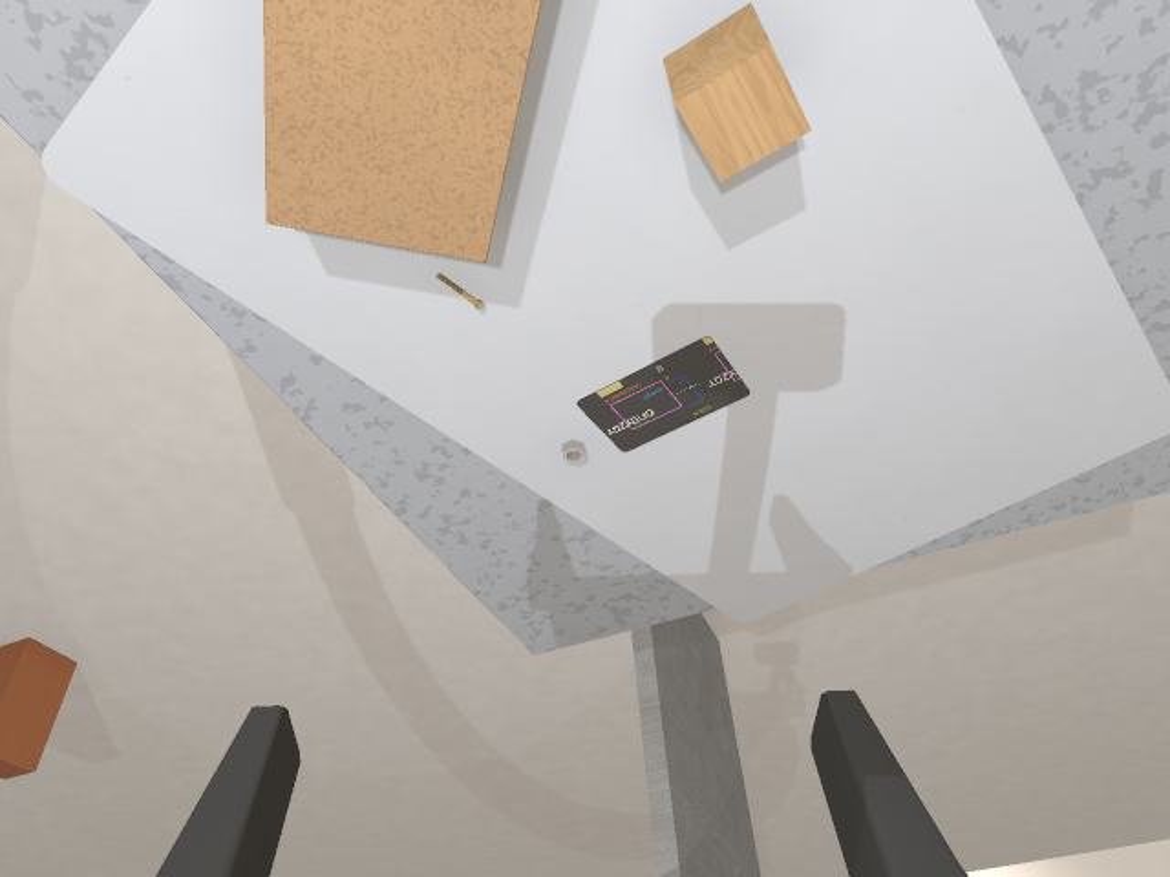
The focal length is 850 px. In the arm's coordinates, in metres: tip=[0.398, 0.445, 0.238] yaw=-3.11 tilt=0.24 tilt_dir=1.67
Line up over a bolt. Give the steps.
Bolt: at (463, 293)
Where the gripper would land: (535, 43)
Error right in the image ≈ -0.039 m
Error up in the image ≈ -0.119 m
Image right, in the arm's axes = (cos(yaw), sin(yaw)) = (cos(-3.11), sin(-3.11)) = (-1.000, -0.032)
Image up, in the arm's axes = (-sin(yaw), cos(yaw)) = (0.032, -1.000)
Move = error right * image right + error up * image up = -0.039 * (-1.000, -0.032) + (-0.119) * (0.032, -1.000) = (0.035, 0.120) m
Goal = tip + move = (0.398, 0.445) + (0.035, 0.120) = (0.433, 0.565) m
Length of the move = sqrt(0.035^2 + 0.120^2) = 0.125 m
Lined up already (within 0.02 m)? 0.125 >= 0.02, so no
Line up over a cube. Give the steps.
Cube: at (735, 94)
Where the gripper would land: (535, 43)
Error right in the image ≈ 0.073 m
Error up in the image ≈ -0.002 m
Image right, in the arm's axes = (cos(yaw), sin(yaw)) = (cos(-3.11), sin(-3.11)) = (-1.000, -0.032)
Image up, in the arm's axes = (-sin(yaw), cos(yaw)) = (0.032, -1.000)
Move = error right * image right + error up * image up = 0.073 * (-1.000, -0.032) + (-0.002) * (0.032, -1.000) = (-0.073, 0.000) m
Goal = tip + move = (0.398, 0.445) + (-0.073, 0.000) = (0.325, 0.445) m
Length of the move = sqrt((-0.073)^2 + 0.000^2) = 0.073 m
Lined up already (within 0.02 m)? 0.073 >= 0.02, so no
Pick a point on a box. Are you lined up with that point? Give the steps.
Box: at (393, 117)
Where the gripper would land: (535, 43)
Error right in the image ≈ -0.054 m
Error up in the image ≈ -0.013 m
Image right, in the arm's axes = (cos(yaw), sin(yaw)) = (cos(-3.11), sin(-3.11)) = (-1.000, -0.032)
Image up, in the arm's axes = (-sin(yaw), cos(yaw)) = (0.032, -1.000)
Move = error right * image right + error up * image up = -0.054 * (-1.000, -0.032) + (-0.013) * (0.032, -1.000) = (0.054, 0.015) m
Goal = tip + move = (0.398, 0.445) + (0.054, 0.015) = (0.452, 0.460) m
Length of the move = sqrt(0.054^2 + 0.015^2) = 0.056 m
Lined up (within 0.02 m)? 0.056 >= 0.02, so no
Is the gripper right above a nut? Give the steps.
Nut: at (573, 452)
Where the gripper would land: (535, 43)
Error right in the image ≈ 0.016 m
Error up in the image ≈ -0.244 m
Image right, in the arm's axes = (cos(yaw), sin(yaw)) = (cos(-3.11), sin(-3.11)) = (-1.000, -0.032)
Image up, in the arm's axes = (-sin(yaw), cos(yaw)) = (0.032, -1.000)
Move = error right * image right + error up * image up = 0.016 * (-1.000, -0.032) + (-0.244) * (0.032, -1.000) = (-0.024, 0.243) m
Goal = tip + move = (0.398, 0.445) + (-0.024, 0.243) = (0.374, 0.688) m
Length of the move = sqrt((-0.024)^2 + 0.243^2) = 0.244 m
Lined up (within 0.02 m)? 0.244 >= 0.02, so no
